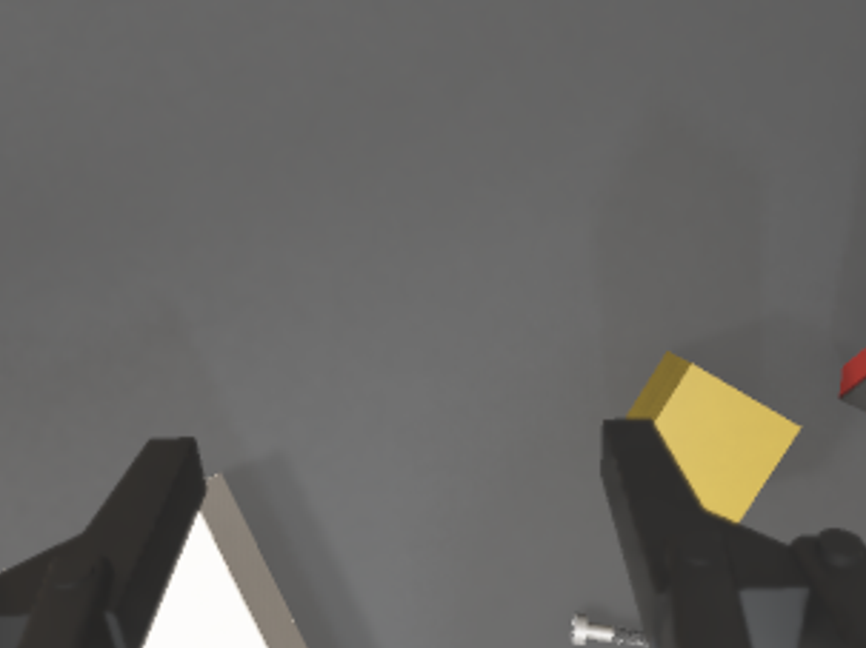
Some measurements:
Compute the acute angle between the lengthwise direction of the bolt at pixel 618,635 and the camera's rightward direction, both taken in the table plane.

~7°.

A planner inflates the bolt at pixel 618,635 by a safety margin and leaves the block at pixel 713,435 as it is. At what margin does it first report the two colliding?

~4.5 centimeters.

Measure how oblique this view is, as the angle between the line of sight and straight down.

~6°.

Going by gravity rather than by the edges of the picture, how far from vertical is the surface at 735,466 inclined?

~90°.

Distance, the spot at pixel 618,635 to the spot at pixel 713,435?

~7.6 centimeters.

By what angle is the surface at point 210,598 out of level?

~0°.

